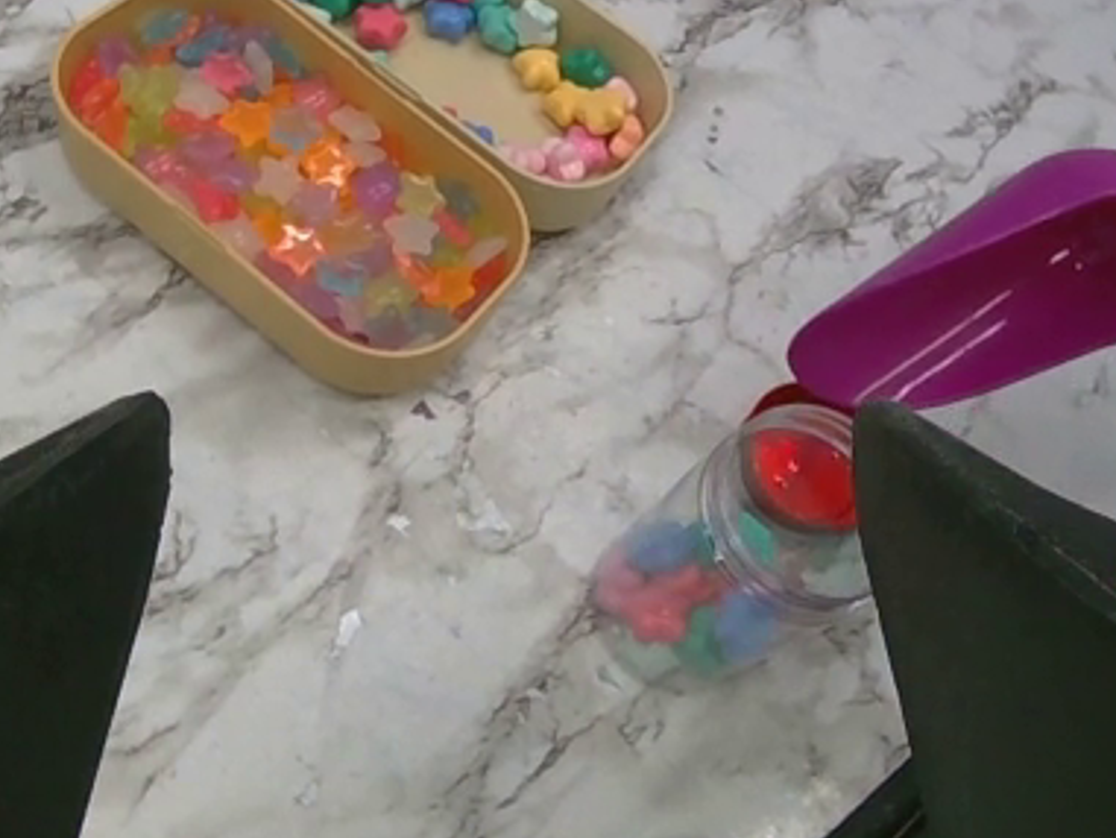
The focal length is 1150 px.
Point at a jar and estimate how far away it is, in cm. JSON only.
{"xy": [742, 561], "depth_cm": 32.8}
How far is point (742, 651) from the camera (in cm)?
38.2
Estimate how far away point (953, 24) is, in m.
0.662
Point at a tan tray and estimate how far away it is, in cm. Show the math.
Location: (332, 356)
Edges: (92, 14), (473, 330)
Size in pixels = √((473 - 92)² + (330 - 14)²) = 495 px
Actual size ≈ 19.1 cm
Distance from the camera = focal length × actual size / size in pixels = 1150 × 19.1 / 495 = 44.4 cm
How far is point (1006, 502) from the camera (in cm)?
10.5
